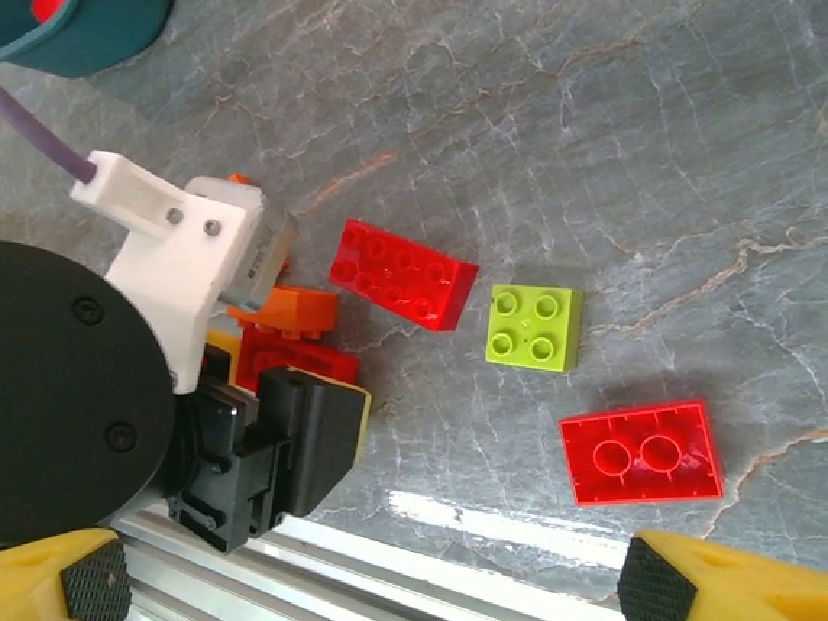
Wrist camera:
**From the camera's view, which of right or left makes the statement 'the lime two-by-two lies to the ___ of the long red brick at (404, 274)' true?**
right

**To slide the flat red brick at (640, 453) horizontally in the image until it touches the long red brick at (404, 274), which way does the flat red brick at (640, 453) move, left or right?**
left

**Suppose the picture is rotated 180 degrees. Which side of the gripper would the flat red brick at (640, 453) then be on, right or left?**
left

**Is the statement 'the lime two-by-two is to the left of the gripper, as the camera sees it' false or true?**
false

